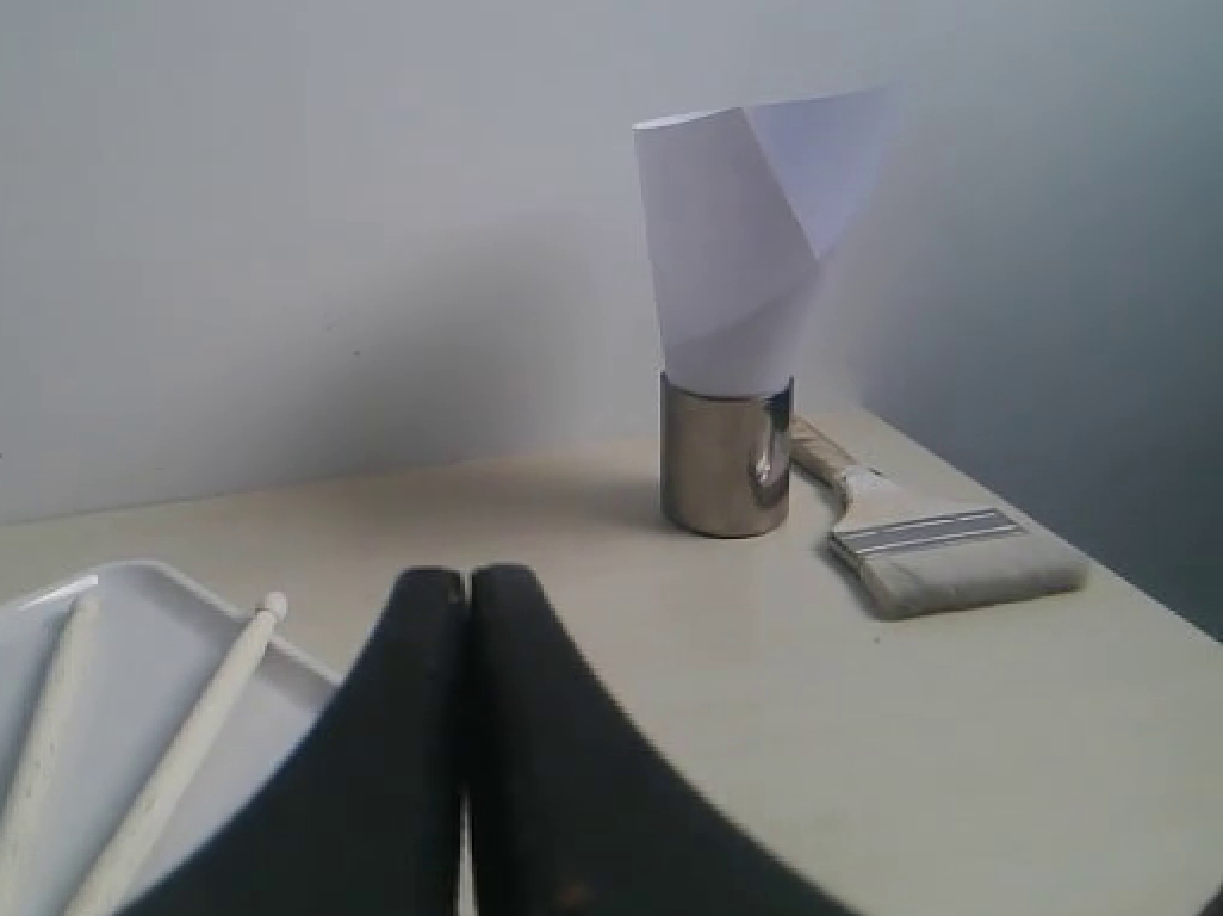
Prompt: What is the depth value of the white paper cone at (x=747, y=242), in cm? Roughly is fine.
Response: 54 centimetres

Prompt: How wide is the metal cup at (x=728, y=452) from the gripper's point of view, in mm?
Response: 67 millimetres

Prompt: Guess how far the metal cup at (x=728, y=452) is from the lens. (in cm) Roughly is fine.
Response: 61 centimetres

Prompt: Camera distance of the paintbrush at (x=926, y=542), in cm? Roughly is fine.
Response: 58 centimetres

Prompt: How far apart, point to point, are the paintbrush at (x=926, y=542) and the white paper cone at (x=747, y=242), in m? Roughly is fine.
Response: 0.18 metres

